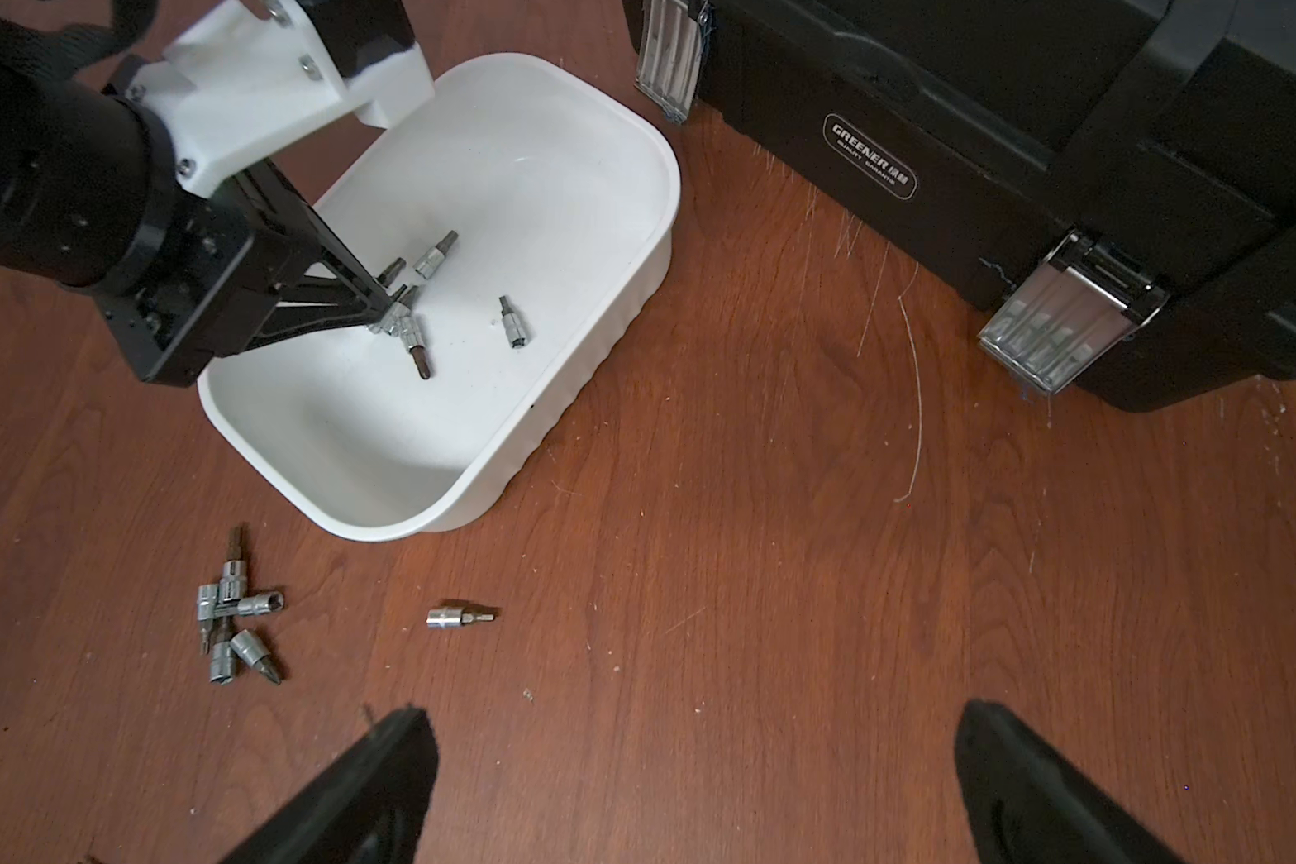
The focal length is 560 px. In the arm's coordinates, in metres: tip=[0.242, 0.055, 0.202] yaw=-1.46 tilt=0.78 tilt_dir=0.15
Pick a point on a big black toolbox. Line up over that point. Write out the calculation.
Big black toolbox: at (1230, 117)
Where the gripper would land: (718, 663)
Error right in the picture: about 0.161 m
Error up in the picture: about 0.160 m
Picture right, in the arm's axes = (cos(yaw), sin(yaw)) = (cos(-1.46), sin(-1.46)) = (0.111, -0.994)
Picture up, in the arm's axes = (-sin(yaw), cos(yaw)) = (0.994, 0.111)
Move = error right * picture right + error up * picture up = 0.161 * (0.111, -0.994) + 0.160 * (0.994, 0.111) = (0.177, -0.142) m
Goal = tip + move = (0.242, 0.055) + (0.177, -0.142) = (0.419, -0.087) m
Distance to move = sqrt(0.177^2 + (-0.142)^2) = 0.227 m
Lined up to begin with (within 0.02 m)? 0.227 >= 0.02, so no
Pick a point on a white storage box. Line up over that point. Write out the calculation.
White storage box: at (524, 162)
Where the gripper would land: (718, 663)
Error right in the picture: about -0.129 m
Error up in the picture: about 0.285 m
Picture right, in the arm's axes = (cos(yaw), sin(yaw)) = (cos(-1.46), sin(-1.46)) = (0.111, -0.994)
Picture up, in the arm's axes = (-sin(yaw), cos(yaw)) = (0.994, 0.111)
Move = error right * picture right + error up * picture up = -0.129 * (0.111, -0.994) + 0.285 * (0.994, 0.111) = (0.269, 0.160) m
Goal = tip + move = (0.242, 0.055) + (0.269, 0.160) = (0.511, 0.215) m
Distance to move = sqrt(0.269^2 + 0.160^2) = 0.313 m
Lined up to begin with (within 0.02 m)? 0.313 >= 0.02, so no
